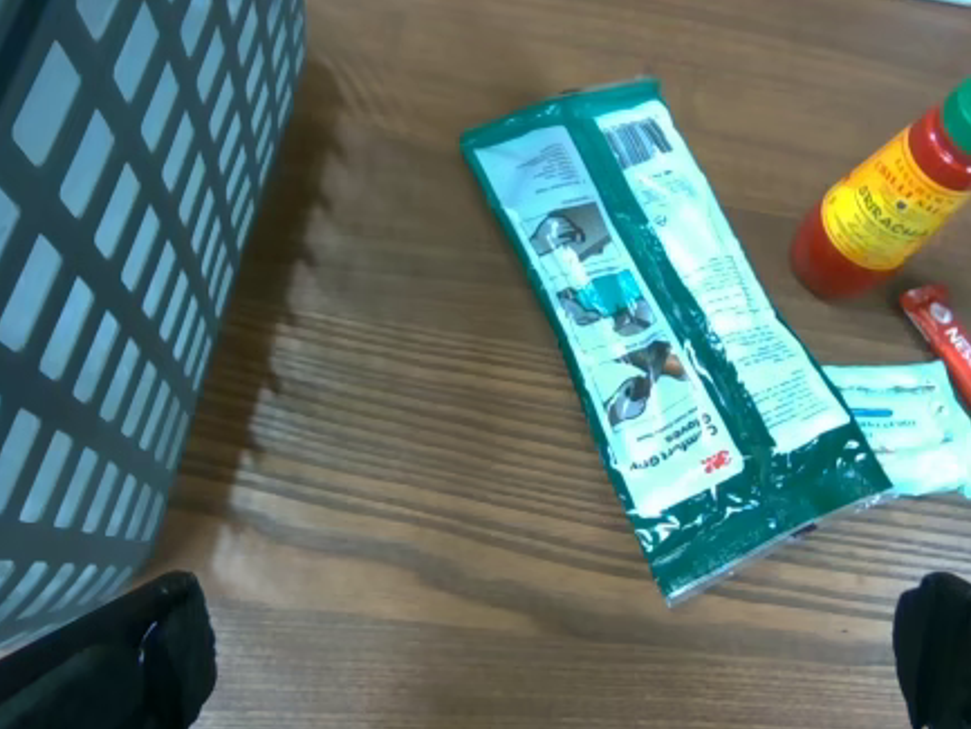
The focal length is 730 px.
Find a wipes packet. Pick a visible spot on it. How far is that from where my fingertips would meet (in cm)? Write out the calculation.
Where the fingertips would meet: pixel (558, 610), depth ≈ 9.5 cm
Wipes packet: pixel (729, 440), depth ≈ 37.8 cm
Ahead = object depth − fingertip depth = 37.8 − 9.5 = 28.3 cm
Right of the fingertips ≈ 8.6 cm
Down from the fingertips ≈ 1.2 cm
Distance = √(ahead² + right² + down²) = √(28.3² + 8.6² + 1.2²) = 29.6 cm
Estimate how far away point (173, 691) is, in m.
0.09
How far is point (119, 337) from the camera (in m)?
0.24
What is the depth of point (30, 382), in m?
0.19
